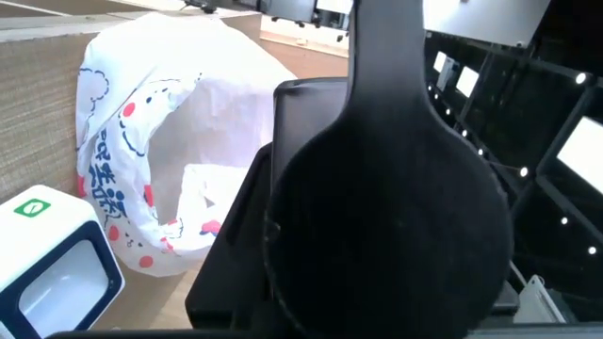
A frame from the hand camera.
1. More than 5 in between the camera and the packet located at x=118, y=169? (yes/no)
Yes.
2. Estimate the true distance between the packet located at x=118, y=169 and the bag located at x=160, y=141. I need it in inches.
6.6 in.
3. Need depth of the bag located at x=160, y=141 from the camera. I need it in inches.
16.8 in.
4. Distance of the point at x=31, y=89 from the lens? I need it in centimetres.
23.6 cm.
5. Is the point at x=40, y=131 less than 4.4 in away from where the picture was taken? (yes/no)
No.
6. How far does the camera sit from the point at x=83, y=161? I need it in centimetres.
28.2 cm.
